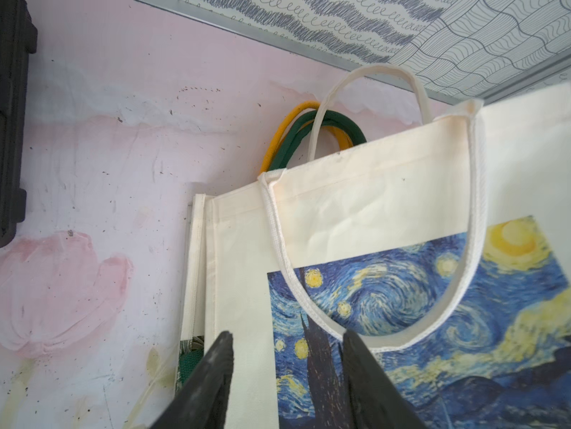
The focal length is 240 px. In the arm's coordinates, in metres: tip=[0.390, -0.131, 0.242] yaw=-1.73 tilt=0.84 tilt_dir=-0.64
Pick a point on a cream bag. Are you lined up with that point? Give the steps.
Cream bag: pixel (493, 316)
Going straight down, the gripper lands at: (207, 301)
Gap right in the picture ≈ 0.172 m
Gap up in the picture ≈ -0.003 m
Picture right, in the arm's axes = (cos(yaw), sin(yaw)) = (cos(-1.73), sin(-1.73)) = (-0.159, -0.987)
Picture up, in the arm's axes = (-sin(yaw), cos(yaw)) = (0.987, -0.159)
Move = gap right × picture right + gap up × picture up = 0.172 × (-0.159, -0.987) + (-0.003) × (0.987, -0.159) = (-0.030, -0.169) m
New position = tip + move = (0.390, -0.131) + (-0.030, -0.169) = (0.360, -0.300) m
Length of the move = √((-0.030)² + (-0.169)²) = 0.172 m
Lined up (within 0.02 m)? 0.172 ≥ 0.02, so no
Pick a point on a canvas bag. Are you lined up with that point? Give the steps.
Canvas bag: pixel (382, 197)
Going straight down, the gripper lands at: (207, 301)
Gap right in the picture ≈ 0.112 m
Gap up in the picture ≈ 0.084 m
Picture right, in the arm's axes = (cos(yaw), sin(yaw)) = (cos(-1.73), sin(-1.73)) = (-0.159, -0.987)
Picture up, in the arm's axes = (-sin(yaw), cos(yaw)) = (0.987, -0.159)
Move = gap right × picture right + gap up × picture up = 0.112 × (-0.159, -0.987) + 0.084 × (0.987, -0.159) = (0.065, -0.124) m
New position = tip + move = (0.390, -0.131) + (0.065, -0.124) = (0.455, -0.255) m
Length of the move = √(0.065² + (-0.124)²) = 0.140 m
Lined up (within 0.02 m)? 0.140 ≥ 0.02, so no
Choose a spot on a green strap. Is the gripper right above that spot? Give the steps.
Green strap: pixel (336, 119)
Going straight down, the gripper lands at: (207, 301)
Gap right in the picture ≈ 0.171 m
Gap up in the picture ≈ 0.241 m
Picture right, in the arm's axes = (cos(yaw), sin(yaw)) = (cos(-1.73), sin(-1.73)) = (-0.159, -0.987)
Picture up, in the arm's axes = (-sin(yaw), cos(yaw)) = (0.987, -0.159)
Move = gap right × picture right + gap up × picture up = 0.171 × (-0.159, -0.987) + 0.241 × (0.987, -0.159) = (0.211, -0.207) m
New position = tip + move = (0.390, -0.131) + (0.211, -0.207) = (0.601, -0.338) m
Length of the move = √(0.211² + (-0.207)²) = 0.296 m
Lined up (within 0.02 m)? 0.296 ≥ 0.02, so no
